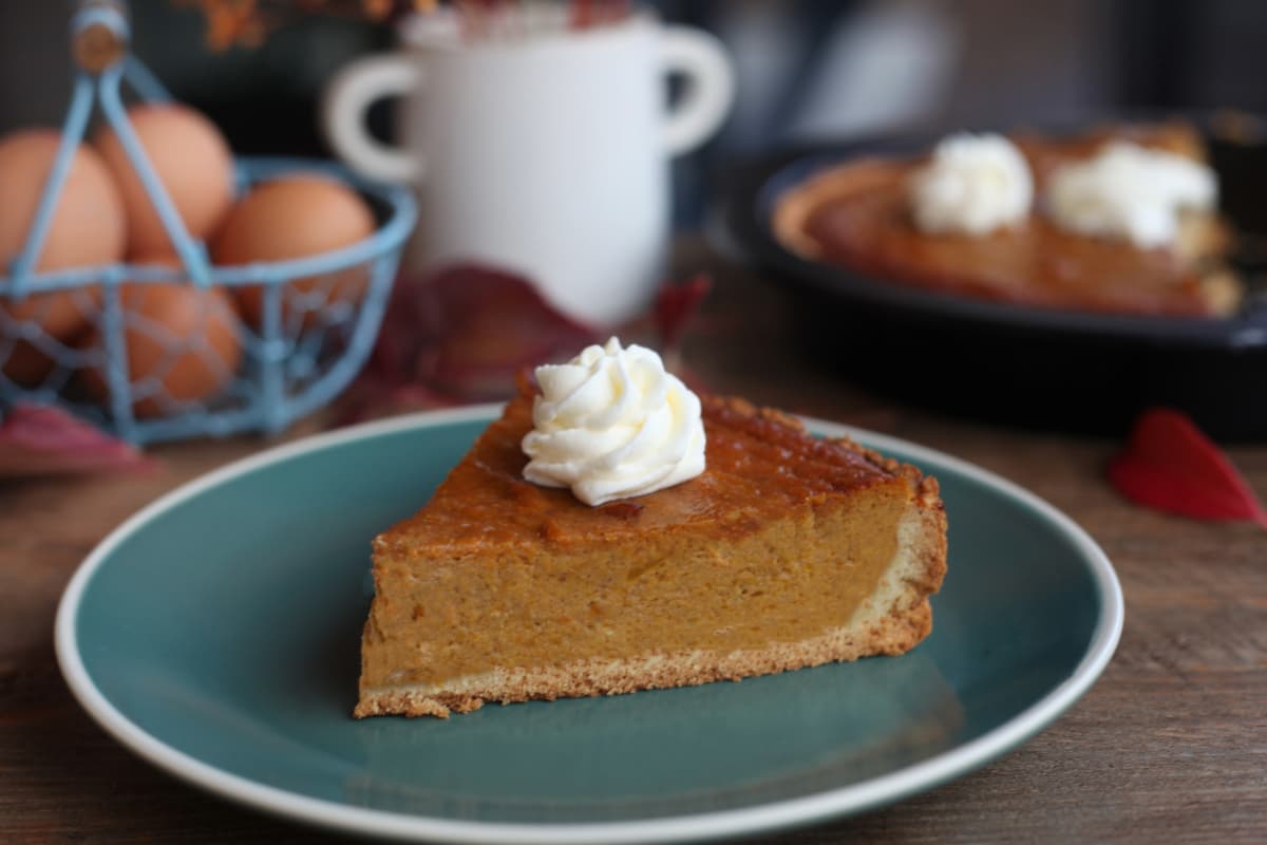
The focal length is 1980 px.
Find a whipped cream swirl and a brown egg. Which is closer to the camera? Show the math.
Whipped cream swirl: pixel (613, 426), depth ≈ 42.9 cm
Brown egg: pixel (296, 237), depth ≈ 54.8 cm
Depths: 42.9 < 54.8
Closer to the camera: whipped cream swirl
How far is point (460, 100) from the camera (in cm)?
59.3
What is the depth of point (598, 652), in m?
0.429
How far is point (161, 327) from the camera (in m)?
0.525
